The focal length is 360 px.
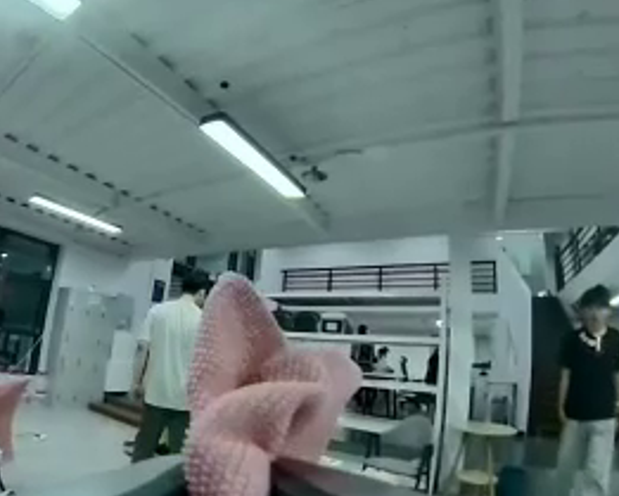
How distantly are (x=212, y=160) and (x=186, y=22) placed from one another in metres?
1.46

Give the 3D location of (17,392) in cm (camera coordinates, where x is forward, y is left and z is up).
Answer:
(152.8, 165.8, -82.9)

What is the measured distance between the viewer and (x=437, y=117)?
2.48 metres

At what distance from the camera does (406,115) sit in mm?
2488

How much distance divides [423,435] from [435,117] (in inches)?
91.01

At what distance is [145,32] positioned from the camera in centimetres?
175.1

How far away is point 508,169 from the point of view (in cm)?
266.0

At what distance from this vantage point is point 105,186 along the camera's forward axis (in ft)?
11.73

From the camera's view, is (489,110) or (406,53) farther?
(489,110)

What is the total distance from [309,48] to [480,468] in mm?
3377

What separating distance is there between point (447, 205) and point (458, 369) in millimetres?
1616

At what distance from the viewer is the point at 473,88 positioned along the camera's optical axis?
2.18 metres

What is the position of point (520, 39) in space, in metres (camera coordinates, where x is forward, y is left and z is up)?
(1.571, -1.051, 1.007)

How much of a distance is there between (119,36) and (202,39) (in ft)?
1.54

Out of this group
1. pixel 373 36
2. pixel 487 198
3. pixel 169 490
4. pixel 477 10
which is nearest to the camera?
pixel 169 490

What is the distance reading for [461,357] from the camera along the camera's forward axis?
3.12 m

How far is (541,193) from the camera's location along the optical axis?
10.598 feet

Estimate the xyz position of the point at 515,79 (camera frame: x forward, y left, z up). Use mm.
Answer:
(1825, -1145, 915)

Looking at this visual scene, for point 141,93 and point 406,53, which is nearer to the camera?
point 406,53

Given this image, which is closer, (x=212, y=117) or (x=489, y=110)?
(x=212, y=117)

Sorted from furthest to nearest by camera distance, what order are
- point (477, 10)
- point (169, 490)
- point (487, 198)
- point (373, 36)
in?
point (487, 198), point (373, 36), point (477, 10), point (169, 490)

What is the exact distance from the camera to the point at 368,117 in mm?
2542

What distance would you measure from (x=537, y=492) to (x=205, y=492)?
12.770 feet
